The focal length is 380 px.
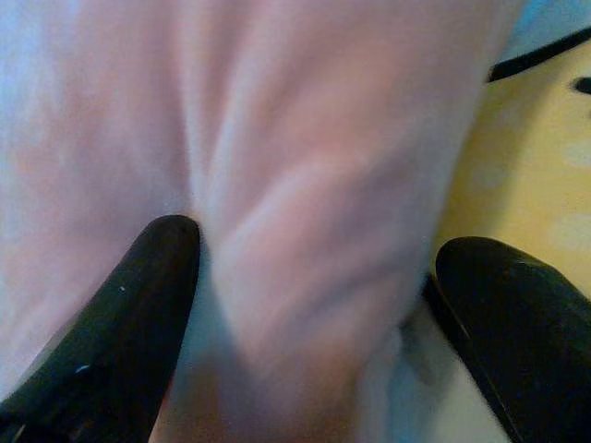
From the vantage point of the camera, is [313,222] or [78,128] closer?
[313,222]

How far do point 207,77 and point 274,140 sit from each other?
0.023 meters

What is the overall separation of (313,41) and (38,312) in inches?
4.00

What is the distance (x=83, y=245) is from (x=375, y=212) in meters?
0.078

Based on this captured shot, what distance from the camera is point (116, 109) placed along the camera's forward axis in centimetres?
9.7

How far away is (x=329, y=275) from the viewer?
7.8cm

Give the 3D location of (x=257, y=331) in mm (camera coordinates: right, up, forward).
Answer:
(-7, -23, 80)

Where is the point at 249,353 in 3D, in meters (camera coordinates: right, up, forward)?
(-0.009, -0.028, 0.080)

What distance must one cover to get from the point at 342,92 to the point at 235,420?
0.233 ft

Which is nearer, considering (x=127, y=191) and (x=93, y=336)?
(x=93, y=336)

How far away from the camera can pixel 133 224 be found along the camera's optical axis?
10.1 centimetres

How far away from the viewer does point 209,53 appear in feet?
0.274

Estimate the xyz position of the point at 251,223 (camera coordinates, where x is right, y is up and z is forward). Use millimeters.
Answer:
(-9, -1, 84)

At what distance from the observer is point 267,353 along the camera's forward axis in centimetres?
7.9

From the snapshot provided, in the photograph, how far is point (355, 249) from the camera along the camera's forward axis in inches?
3.10

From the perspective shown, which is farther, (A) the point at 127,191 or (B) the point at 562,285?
(A) the point at 127,191

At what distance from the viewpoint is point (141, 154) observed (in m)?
0.098

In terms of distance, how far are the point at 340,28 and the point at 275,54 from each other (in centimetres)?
1.4

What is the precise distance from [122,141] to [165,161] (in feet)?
0.043

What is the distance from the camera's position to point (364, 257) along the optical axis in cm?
8.0

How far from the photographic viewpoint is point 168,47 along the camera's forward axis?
0.088 metres
